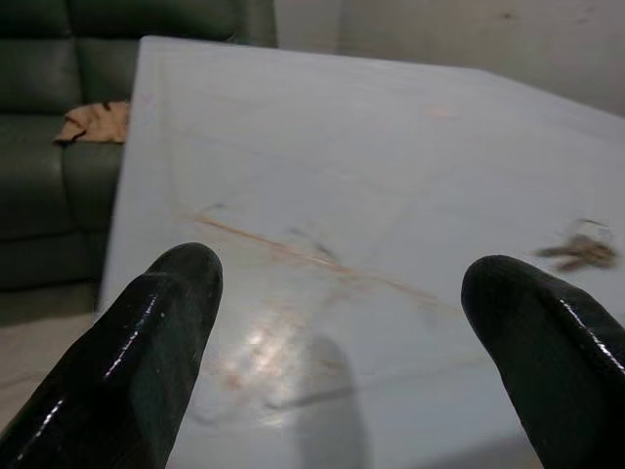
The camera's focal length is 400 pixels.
Query: Which object has the greater depth, the keys at (x=580, y=250) or pixel (x=329, y=121)?
Result: Pixel (x=329, y=121) is the more distant one.
Query: In this image, which is closer: pixel (x=285, y=109) or pixel (x=589, y=91)?
Result: Pixel (x=285, y=109) is closer.
Query: Tell me how far into the scene pixel (x=116, y=122) sits, measured from the camera. Measure in centimeters.
Result: Maybe 101.0 cm.
